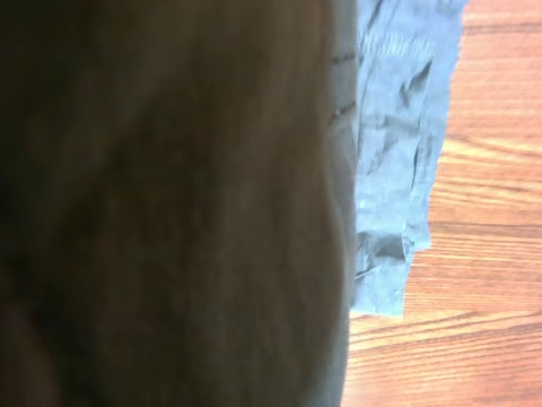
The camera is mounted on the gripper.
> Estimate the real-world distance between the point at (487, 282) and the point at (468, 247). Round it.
The actual distance between the point at (487, 282) and the point at (468, 247) is close to 5 cm.
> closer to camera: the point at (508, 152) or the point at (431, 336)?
Depth-wise, of the point at (508, 152) and the point at (431, 336), the nearer is the point at (508, 152).
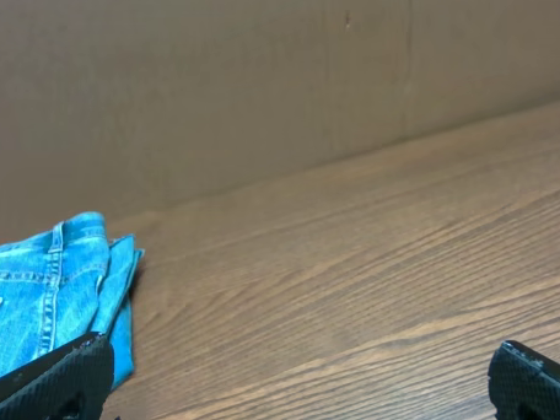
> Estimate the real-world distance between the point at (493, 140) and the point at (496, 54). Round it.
The actual distance between the point at (493, 140) and the point at (496, 54) is close to 15 cm.
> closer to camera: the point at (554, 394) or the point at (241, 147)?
Depth-wise, of the point at (554, 394) and the point at (241, 147), the nearer is the point at (554, 394).
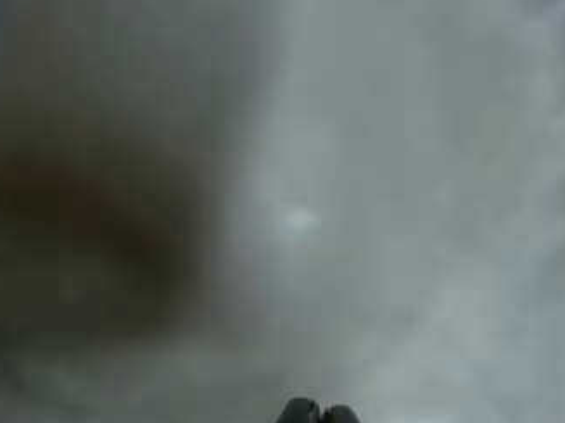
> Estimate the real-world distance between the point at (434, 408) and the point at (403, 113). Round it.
The actual distance between the point at (434, 408) and the point at (403, 113) is close to 11 cm.
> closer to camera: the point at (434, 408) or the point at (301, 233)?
Depth-wise, of the point at (434, 408) and the point at (301, 233), the nearer is the point at (301, 233).
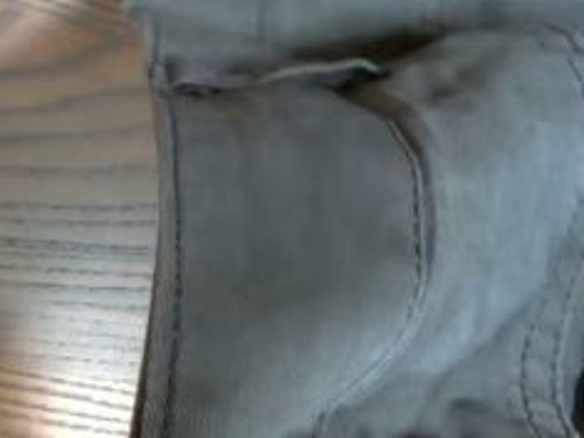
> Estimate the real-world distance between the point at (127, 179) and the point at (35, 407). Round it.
The actual distance between the point at (127, 179) and the point at (35, 407) is close to 9 cm.
